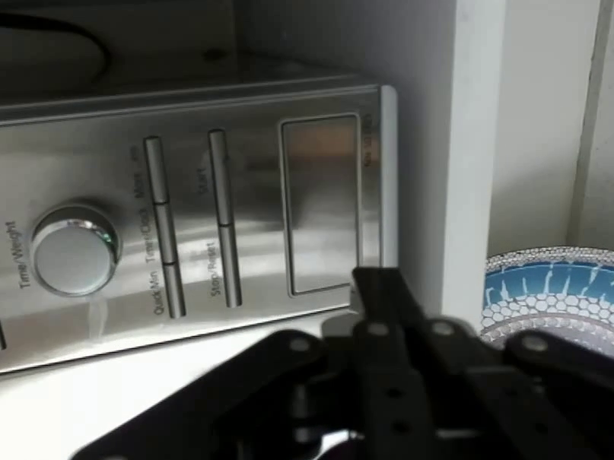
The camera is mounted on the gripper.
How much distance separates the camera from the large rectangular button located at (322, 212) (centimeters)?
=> The large rectangular button located at (322, 212) sits about 20.8 centimeters away.
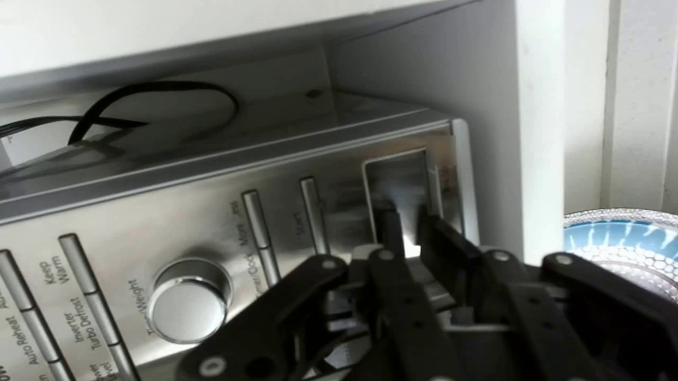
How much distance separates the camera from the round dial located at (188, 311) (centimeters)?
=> The round dial located at (188, 311) sits about 13.1 centimeters away.
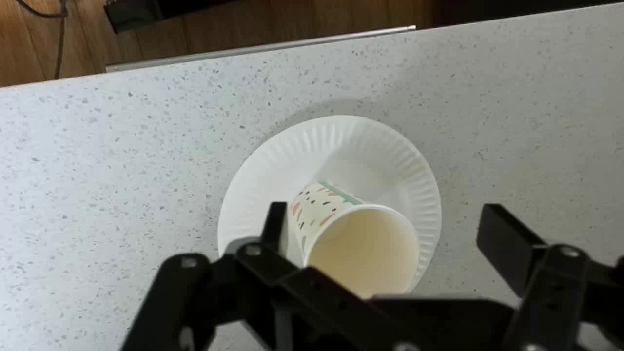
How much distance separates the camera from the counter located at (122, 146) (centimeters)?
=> The counter located at (122, 146) sits about 29.6 centimeters away.
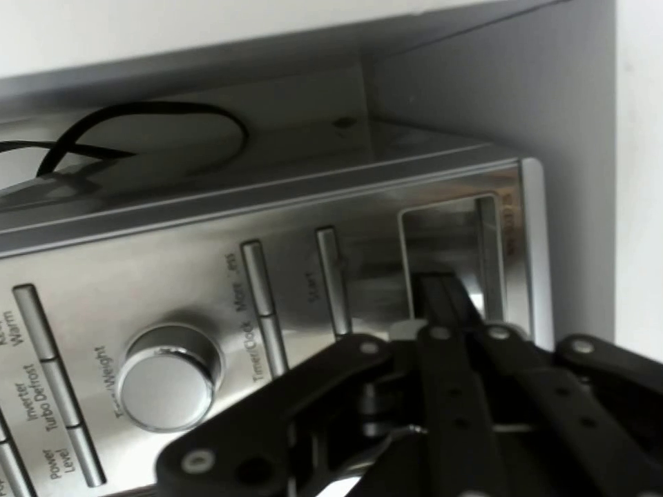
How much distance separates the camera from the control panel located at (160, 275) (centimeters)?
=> The control panel located at (160, 275) sits about 12.9 centimeters away.
